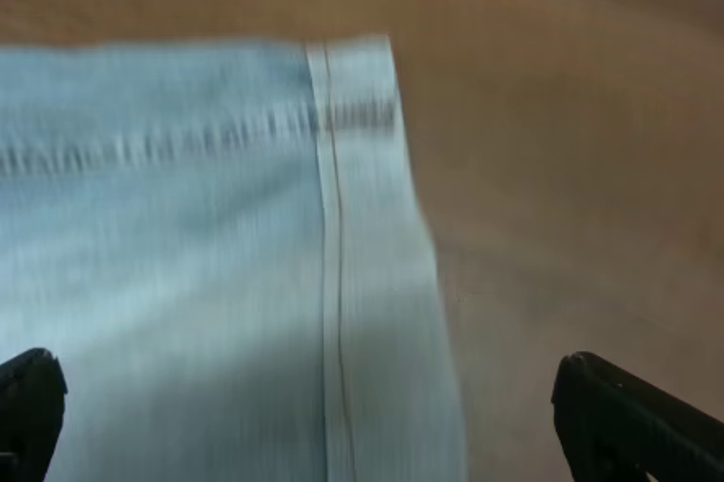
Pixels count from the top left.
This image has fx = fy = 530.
The denim sideways from the fingers: how far (centimetres)?

left 8 centimeters

How far should I advance the hand so its fingertips are level with the denim (centimetres)?

13 centimeters

